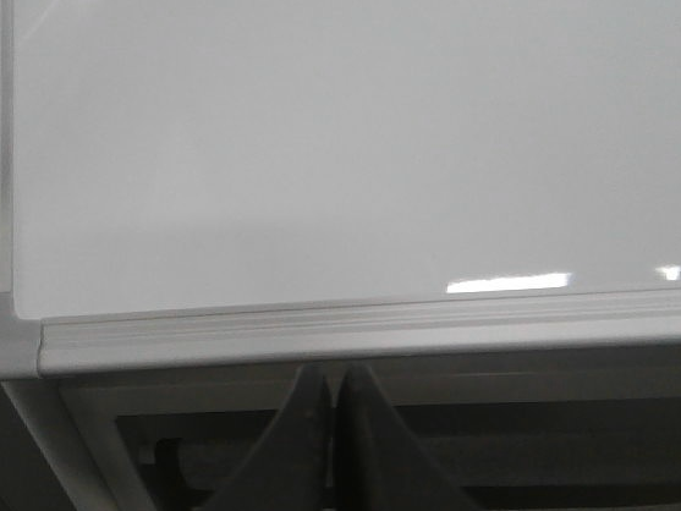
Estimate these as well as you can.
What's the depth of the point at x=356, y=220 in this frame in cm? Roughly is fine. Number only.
22
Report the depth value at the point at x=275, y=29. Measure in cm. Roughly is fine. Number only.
22
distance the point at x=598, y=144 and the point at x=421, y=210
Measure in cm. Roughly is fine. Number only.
6
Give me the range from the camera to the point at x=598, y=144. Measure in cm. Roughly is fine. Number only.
21
